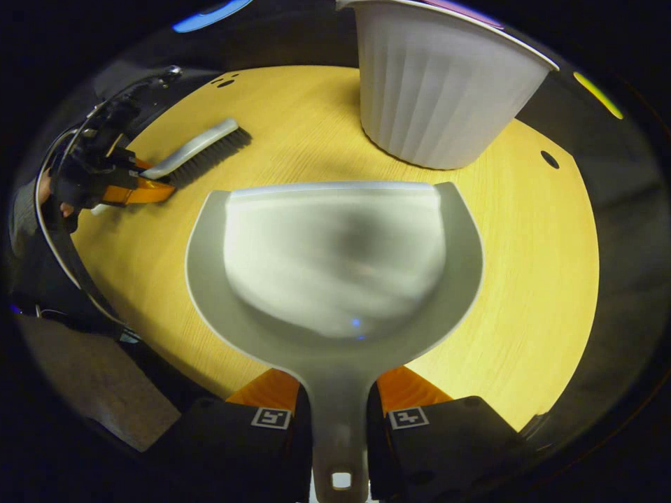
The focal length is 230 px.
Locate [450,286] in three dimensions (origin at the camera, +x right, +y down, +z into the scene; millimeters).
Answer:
(83, 28, 144)

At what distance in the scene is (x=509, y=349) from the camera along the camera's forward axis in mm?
184

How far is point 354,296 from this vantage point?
0.166 m

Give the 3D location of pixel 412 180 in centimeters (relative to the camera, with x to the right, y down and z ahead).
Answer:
(9.7, -10.2, 26.0)

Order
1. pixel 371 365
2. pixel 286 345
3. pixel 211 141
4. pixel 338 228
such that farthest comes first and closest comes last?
pixel 211 141, pixel 338 228, pixel 286 345, pixel 371 365

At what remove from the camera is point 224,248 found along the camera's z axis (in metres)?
0.175

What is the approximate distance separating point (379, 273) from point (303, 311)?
67mm

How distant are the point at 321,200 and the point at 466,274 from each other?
0.129 metres

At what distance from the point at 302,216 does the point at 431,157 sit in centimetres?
18.3

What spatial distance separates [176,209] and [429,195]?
0.327 metres

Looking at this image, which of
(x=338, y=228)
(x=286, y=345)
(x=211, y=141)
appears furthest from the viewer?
(x=211, y=141)

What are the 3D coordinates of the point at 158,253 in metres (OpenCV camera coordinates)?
(-0.250, 0.001, 0.244)

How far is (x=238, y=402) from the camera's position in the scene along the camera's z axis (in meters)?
0.075

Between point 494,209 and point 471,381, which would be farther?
point 494,209

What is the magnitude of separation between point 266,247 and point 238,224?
36mm

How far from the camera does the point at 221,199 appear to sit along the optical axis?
176mm

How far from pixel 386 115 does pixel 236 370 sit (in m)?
0.359

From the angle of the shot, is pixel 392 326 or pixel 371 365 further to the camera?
pixel 392 326

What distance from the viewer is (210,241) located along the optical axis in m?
0.164

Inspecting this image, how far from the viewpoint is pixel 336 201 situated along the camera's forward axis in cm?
17.8

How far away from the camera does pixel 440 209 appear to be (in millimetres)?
171

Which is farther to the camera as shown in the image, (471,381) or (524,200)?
(524,200)

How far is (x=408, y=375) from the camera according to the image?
0.335ft
